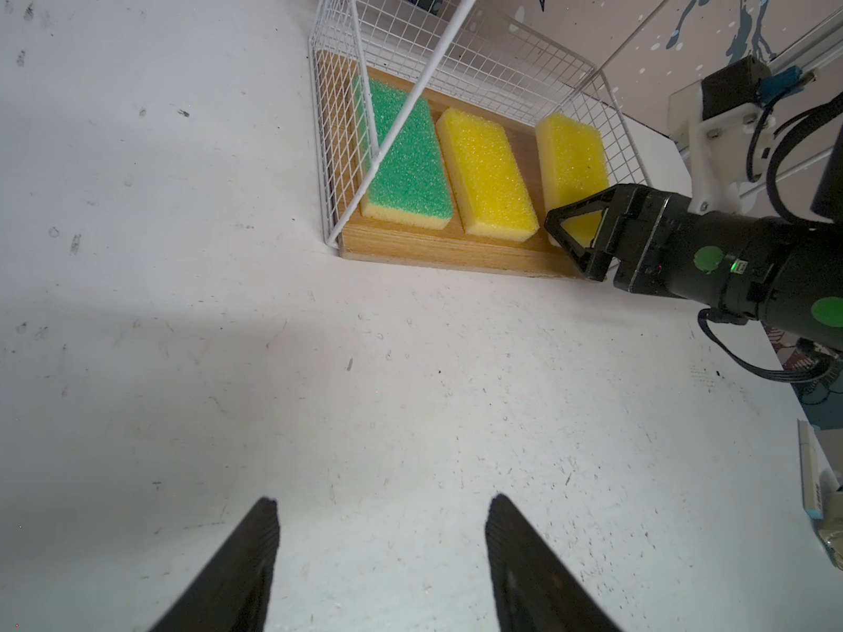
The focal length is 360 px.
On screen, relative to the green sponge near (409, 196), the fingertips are lower.
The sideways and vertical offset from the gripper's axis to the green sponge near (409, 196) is 2.3 centimetres to the right and 4.1 centimetres up.
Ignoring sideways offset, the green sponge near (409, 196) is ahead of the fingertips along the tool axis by 19.8 centimetres.
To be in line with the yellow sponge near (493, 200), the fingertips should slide 9.8 centimetres to the right.
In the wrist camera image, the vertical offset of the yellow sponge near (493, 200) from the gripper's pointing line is 3.0 centimetres up.
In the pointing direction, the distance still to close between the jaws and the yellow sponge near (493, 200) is 23.9 centimetres.
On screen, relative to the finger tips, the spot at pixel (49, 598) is lower.
